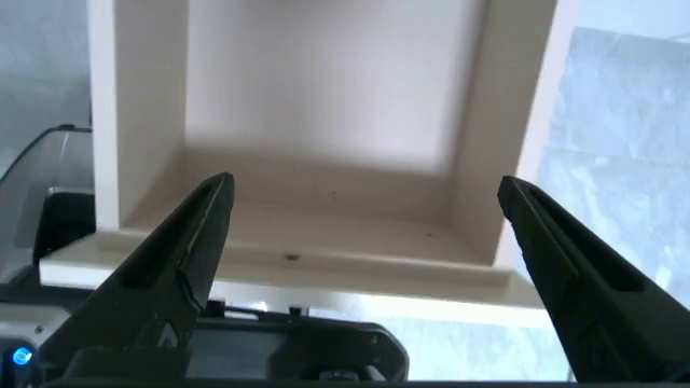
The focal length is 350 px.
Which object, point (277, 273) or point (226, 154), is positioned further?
point (226, 154)

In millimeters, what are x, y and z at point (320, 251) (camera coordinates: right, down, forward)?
(-20, 47, 294)

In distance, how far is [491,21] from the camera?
1.168ft

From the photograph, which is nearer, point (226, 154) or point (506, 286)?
point (506, 286)

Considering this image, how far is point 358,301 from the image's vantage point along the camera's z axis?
0.849 ft

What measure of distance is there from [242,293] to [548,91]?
0.905ft

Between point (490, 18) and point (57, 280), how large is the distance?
1.460 ft

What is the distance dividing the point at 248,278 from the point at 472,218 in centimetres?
22.1

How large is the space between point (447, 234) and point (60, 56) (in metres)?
0.83

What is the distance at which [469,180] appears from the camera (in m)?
0.37

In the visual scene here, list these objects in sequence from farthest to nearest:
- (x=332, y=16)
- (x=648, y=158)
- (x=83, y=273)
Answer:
(x=648, y=158) → (x=332, y=16) → (x=83, y=273)

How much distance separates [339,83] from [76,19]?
2.114ft

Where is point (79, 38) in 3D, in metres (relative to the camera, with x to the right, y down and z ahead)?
(-0.535, -0.317, 0.701)

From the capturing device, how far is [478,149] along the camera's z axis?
1.173 feet

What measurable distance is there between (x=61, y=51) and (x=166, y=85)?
22.06 inches

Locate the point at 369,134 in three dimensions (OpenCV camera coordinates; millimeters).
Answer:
(30, -72, 417)

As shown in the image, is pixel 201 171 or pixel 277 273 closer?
pixel 277 273

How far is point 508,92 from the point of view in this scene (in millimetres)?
307

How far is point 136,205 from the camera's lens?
31.8 centimetres

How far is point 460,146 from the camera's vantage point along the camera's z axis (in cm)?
40.2

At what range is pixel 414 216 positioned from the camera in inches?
17.15

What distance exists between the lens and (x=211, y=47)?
38.8 cm

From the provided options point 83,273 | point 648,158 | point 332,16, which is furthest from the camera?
point 648,158
